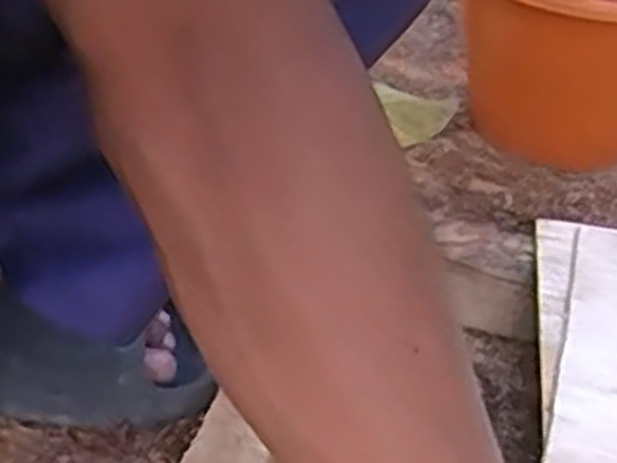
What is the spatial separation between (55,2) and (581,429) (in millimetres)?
333

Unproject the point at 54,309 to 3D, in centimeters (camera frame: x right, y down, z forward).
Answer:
(-12.0, 3.7, 44.9)

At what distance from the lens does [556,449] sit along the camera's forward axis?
438 mm

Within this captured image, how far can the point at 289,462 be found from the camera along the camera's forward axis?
0.276 metres

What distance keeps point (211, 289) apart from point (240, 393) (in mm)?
34

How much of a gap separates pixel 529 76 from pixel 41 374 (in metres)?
0.398

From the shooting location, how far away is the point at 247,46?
241 mm

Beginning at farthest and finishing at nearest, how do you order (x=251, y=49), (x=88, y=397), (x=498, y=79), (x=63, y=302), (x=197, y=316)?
1. (x=498, y=79)
2. (x=88, y=397)
3. (x=63, y=302)
4. (x=197, y=316)
5. (x=251, y=49)

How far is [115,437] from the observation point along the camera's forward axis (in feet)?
1.692

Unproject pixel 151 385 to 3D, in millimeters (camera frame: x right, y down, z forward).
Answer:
(-83, 82, 497)

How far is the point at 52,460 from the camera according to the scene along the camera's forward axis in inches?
19.89

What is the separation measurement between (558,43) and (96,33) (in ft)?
1.537

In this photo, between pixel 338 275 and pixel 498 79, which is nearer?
pixel 338 275

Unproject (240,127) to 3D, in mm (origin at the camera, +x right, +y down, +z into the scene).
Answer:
(-18, -27, 245)

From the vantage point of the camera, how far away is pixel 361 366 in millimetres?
256

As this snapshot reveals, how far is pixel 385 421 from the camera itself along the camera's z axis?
259 millimetres

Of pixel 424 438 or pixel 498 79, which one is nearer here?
pixel 424 438

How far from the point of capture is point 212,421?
1.518ft

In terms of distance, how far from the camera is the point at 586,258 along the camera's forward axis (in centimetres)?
55.2

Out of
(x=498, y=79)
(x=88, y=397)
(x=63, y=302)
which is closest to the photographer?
(x=63, y=302)

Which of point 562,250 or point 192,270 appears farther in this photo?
point 562,250

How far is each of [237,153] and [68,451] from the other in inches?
12.55

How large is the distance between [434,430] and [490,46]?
0.477 m
